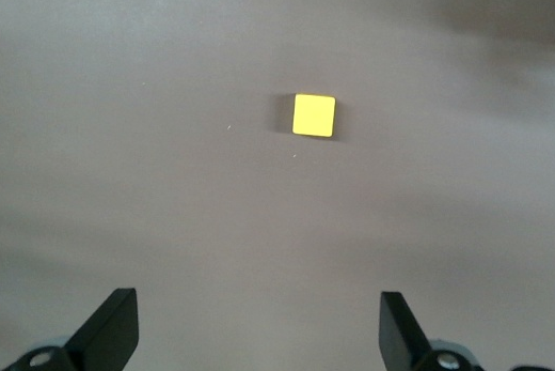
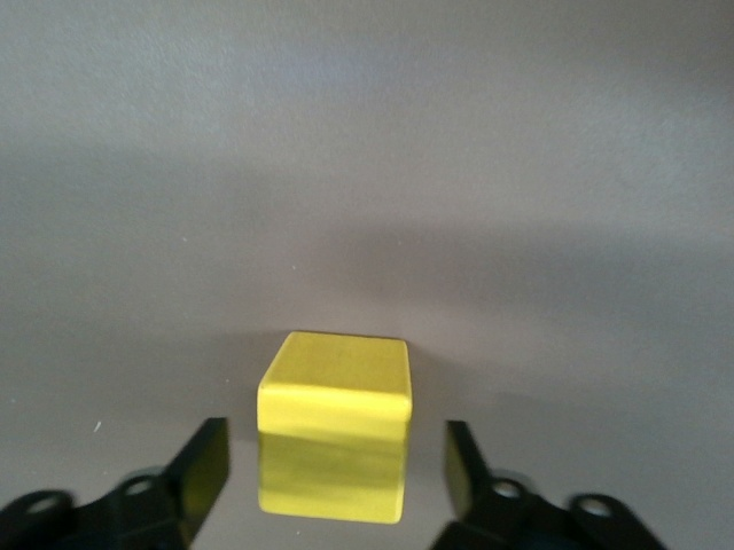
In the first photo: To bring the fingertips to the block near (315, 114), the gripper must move 5cm right, 6cm up and 37cm forward.
